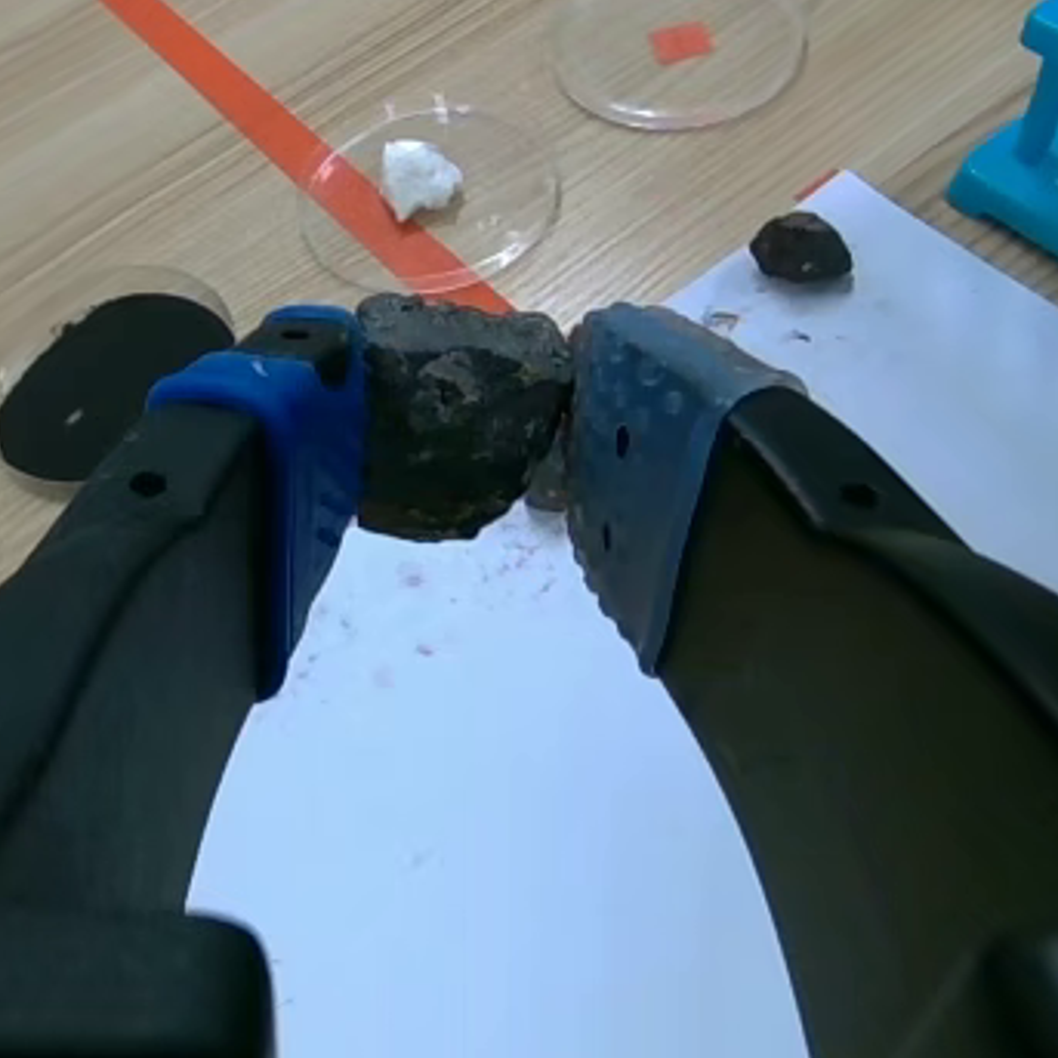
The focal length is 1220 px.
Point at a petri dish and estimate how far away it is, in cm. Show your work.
Position in the image: (677, 47)
Edges: (553, 44), (803, 44)
Apparent span = 803 − 553 = 250 px
Physical span ≈ 9.1 cm
Depth = focal length × physical span / apparent span = 1220 × 9.1 / 250 = 44.4 cm
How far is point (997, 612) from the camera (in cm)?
8.4
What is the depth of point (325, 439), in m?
0.13
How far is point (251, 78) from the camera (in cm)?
49.2
